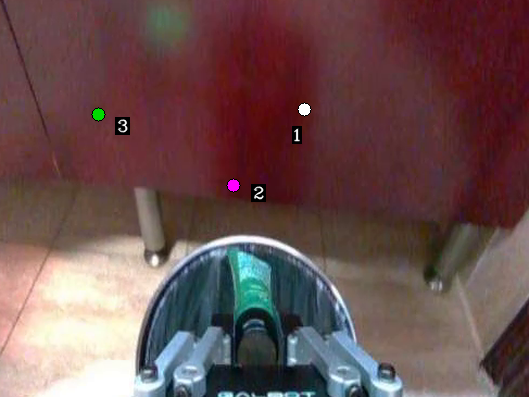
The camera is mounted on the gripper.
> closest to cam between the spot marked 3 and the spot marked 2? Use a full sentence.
Measured from the camera, the closer of the spot marked 3 and the spot marked 2 is the spot marked 3.
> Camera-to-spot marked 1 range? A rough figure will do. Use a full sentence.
The camera is separated from the spot marked 1 by 46 cm.
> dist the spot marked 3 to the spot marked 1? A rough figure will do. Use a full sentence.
The direct distance between the spot marked 3 and the spot marked 1 works out to 27 cm.
